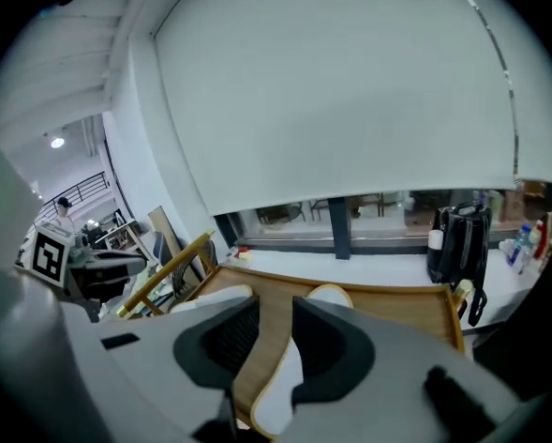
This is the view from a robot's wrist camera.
Q: distance from camera to the point at (262, 98)? Answer in a sentence.
A: The z-distance from the camera to the point at (262, 98) is 19.2 inches.
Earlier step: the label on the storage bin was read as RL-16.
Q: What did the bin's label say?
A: RL-16
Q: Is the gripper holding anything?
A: No, the gripper's jaws are open and don't appear to be holding anything.
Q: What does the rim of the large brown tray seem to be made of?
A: Wood, by its look
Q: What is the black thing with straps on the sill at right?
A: It looks like a black backpack.
